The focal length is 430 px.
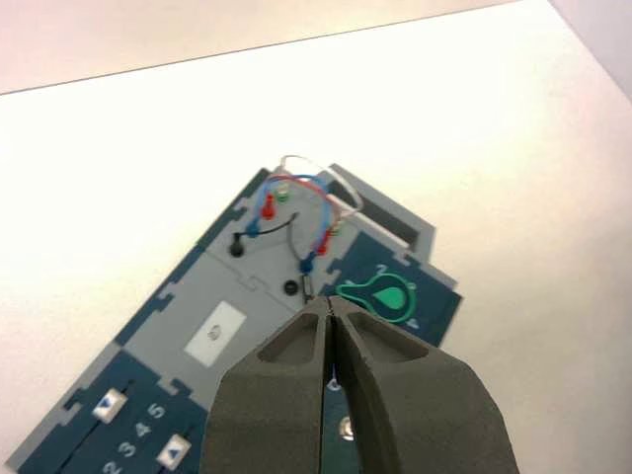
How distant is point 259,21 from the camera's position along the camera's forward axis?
1.915 ft

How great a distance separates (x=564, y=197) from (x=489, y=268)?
0.17 metres

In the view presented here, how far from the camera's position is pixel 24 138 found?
46.3cm

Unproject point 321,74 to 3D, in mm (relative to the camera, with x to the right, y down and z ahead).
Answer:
(7, -221, 582)

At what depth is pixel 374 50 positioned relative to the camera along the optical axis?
24.36 inches

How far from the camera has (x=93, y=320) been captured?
0.40 m

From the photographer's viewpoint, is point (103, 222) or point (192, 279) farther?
point (103, 222)

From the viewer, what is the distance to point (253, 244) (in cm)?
37.0

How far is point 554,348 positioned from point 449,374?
475 mm

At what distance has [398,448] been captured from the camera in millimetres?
70

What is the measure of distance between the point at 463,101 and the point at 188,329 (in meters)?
0.49

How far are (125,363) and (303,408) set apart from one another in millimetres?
285

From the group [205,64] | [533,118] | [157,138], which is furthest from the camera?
[533,118]

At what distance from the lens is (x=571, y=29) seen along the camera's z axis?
28.43 inches

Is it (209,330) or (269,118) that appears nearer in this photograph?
(209,330)

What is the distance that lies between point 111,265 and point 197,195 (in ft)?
0.39

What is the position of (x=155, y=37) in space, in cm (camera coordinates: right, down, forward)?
(-20.5, -25.6, 53.8)

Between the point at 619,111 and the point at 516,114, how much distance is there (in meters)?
0.18

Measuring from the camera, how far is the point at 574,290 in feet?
1.69

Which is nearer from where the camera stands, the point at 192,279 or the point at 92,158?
the point at 192,279

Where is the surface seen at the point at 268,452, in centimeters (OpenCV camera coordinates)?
(-0.8, 3.5, 6.9)

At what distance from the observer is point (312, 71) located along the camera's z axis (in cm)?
58.0

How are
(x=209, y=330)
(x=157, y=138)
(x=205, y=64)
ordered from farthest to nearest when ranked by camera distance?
(x=205, y=64), (x=157, y=138), (x=209, y=330)
